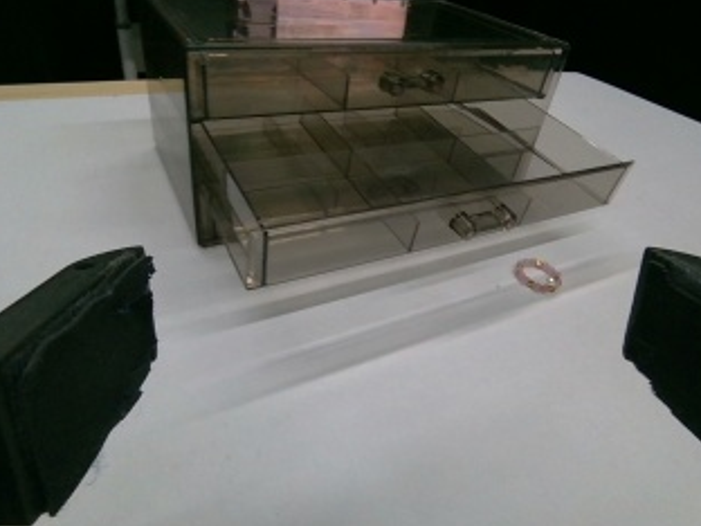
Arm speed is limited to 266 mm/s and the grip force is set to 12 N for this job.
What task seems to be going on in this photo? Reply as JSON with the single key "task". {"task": "putting a small piece of jewelry away in an open drawer"}
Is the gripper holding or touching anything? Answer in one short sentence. The gripper is open and isn't holding anything.
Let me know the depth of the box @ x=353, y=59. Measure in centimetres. Roughly 24.0 cm
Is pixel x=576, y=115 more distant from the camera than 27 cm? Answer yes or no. Yes
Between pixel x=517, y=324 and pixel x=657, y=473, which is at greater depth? Pixel x=517, y=324
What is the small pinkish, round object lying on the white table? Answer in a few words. A pink beaded ring or bracelet
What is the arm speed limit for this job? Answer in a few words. 266 mm/s
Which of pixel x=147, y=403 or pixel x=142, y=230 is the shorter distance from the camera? Pixel x=147, y=403
